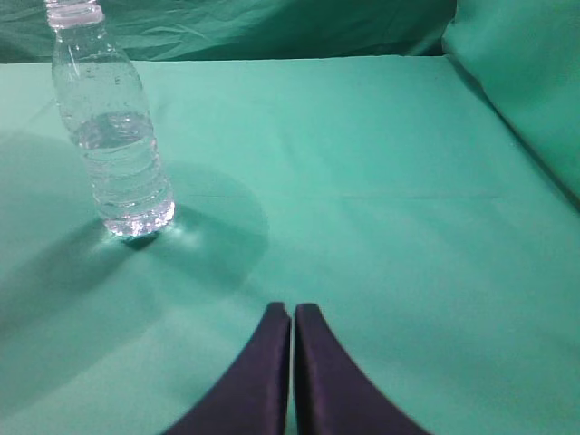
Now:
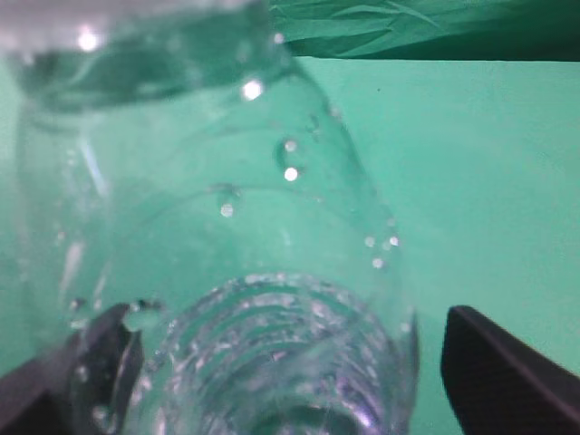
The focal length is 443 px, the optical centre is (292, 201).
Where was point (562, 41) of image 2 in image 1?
[279, 48]
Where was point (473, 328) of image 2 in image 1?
on the gripper
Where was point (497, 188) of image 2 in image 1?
[231, 117]
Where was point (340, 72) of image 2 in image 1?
[150, 69]
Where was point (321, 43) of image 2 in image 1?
[136, 51]
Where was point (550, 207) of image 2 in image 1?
[253, 121]
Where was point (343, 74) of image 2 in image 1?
[152, 70]
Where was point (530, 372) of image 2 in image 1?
on the gripper
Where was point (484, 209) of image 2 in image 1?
[224, 125]
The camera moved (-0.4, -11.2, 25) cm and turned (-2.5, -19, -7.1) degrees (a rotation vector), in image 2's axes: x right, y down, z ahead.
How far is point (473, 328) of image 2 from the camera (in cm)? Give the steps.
Same point in image 1: it moves with the camera, so can't triangulate
Depth by eye ≈ 9.8 cm
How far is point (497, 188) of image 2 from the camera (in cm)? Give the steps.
Same point in image 1: (231, 117)
Lens distortion: small
Corrected for the turn = (231, 117) rotated by (2.5, 19, 7.1) degrees = (392, 98)
Shift in x = 392 − 497 = -105 px
Pixels from centre = 392 − 292 = 100 px
Depth = (focal length × move right − pixels from centre × move ahead) / shift = (443 × (-0.4) − 100 × 25) / (-105) = (-177.2 − 2500) / (-105) = -2677.2 / (-105) = 25.5 cm
